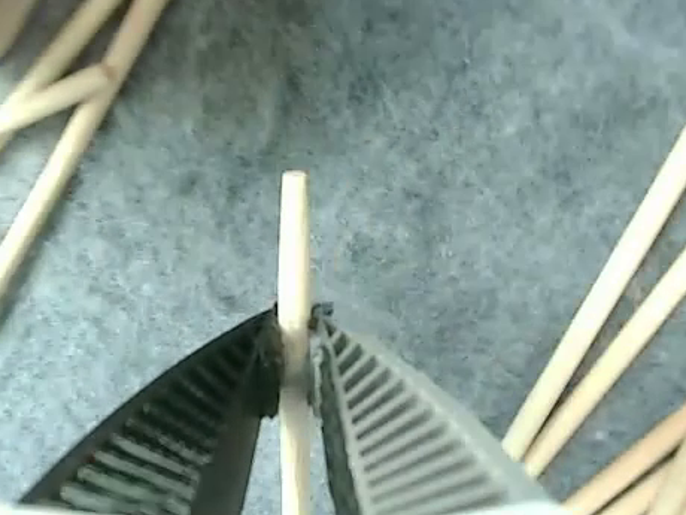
The camera sees point (193, 70) at a depth of 6.0 inches.
A straight line from point (603, 166) to point (267, 462) would be 4.3 inches long.
From where the picture was taken, point (412, 475) is about 3.6 inches away.
Between point (267, 462) and point (494, 153), the lens is nearest to point (494, 153).
Of point (127, 48) and point (115, 287), the one farther from the camera is point (115, 287).
Point (127, 48) and point (115, 287) sit about 2.4 inches from each other.
Looking through the camera, point (603, 166) is about 5.8 inches away.
A straight line from point (193, 70) to point (494, 153) would be 2.8 inches long.
